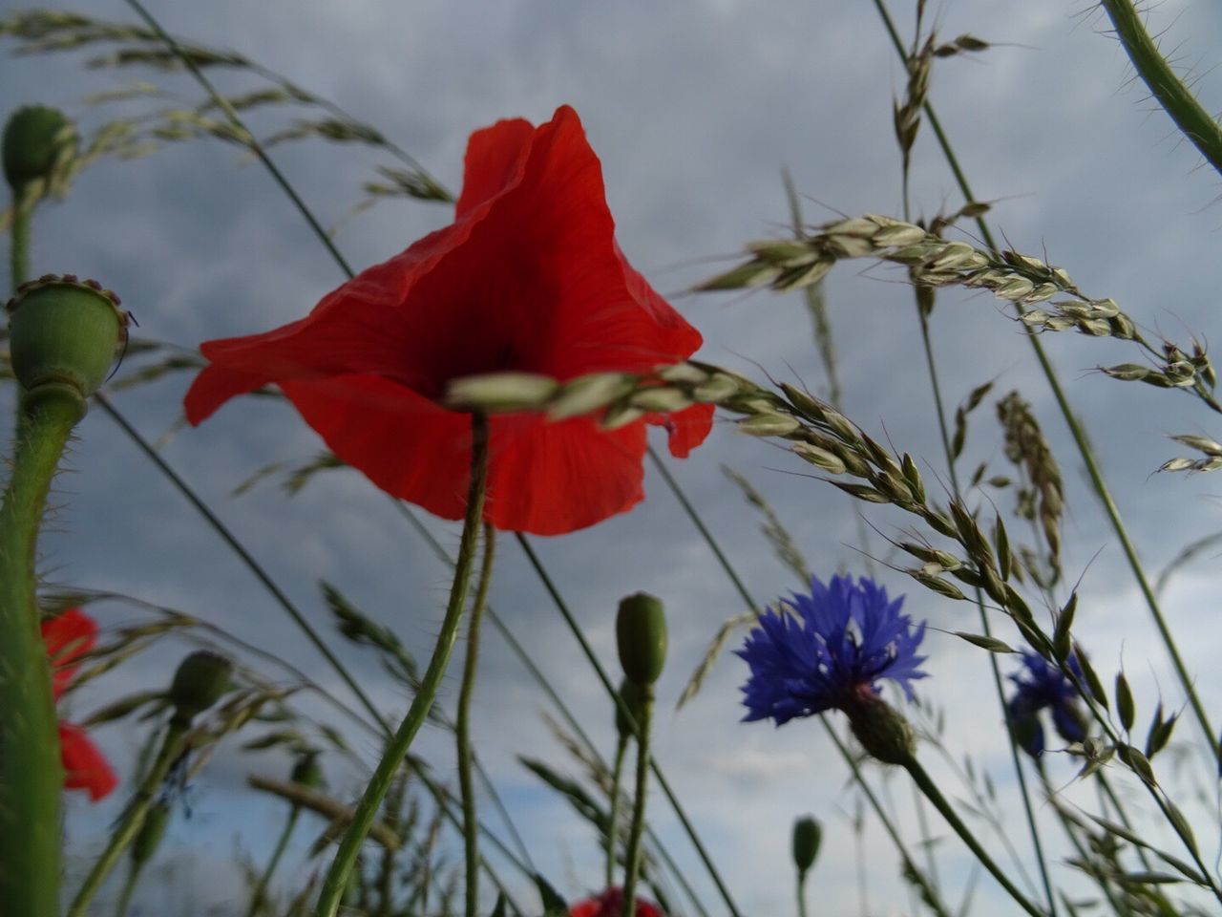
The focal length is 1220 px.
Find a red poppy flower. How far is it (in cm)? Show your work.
Position in the image: (472, 327)
Opposite edges: (193, 422), (644, 279)
Apparent size = sqrt((644 - 193)^2 + (422 - 279)^2) = 473 px
Physical size: about 6.5 cm
Depth = focal length * physical size / apparent size = 1220 * 6.5 / 473 = 16.8 cm
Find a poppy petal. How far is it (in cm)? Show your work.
Position in the image: (440, 457)
Opposite edges: (288, 397), (642, 493)
Apparent size = sqrt((642 - 288)^2 + (493 - 397)^2) = 367 px
Physical size: about 5.4 cm
Depth = focal length * physical size / apparent size = 1220 * 5.4 / 367 = 18.0 cm
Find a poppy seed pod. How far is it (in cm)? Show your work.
Position in the image: (65, 332)
Opposite edges: (31, 392), (88, 280)
Apparent size = sqrt((88 - 31)^2 + (392 - 280)^2) = 126 px
Physical size: about 1.3 cm
Depth = focal length * physical size / apparent size = 1220 * 1.3 / 126 = 12.6 cm
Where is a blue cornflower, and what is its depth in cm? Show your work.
Position in the image: (830, 651)
Opposite edges: (745, 686), (923, 623)
Apparent size = sqrt((923 - 745)^2 + (686 - 623)^2) = 189 px
Physical size: about 3.2 cm
Depth = focal length * physical size / apparent size = 1220 * 3.2 / 189 = 20.7 cm
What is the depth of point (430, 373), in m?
0.173
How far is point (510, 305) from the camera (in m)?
0.170
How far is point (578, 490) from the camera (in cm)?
18.8
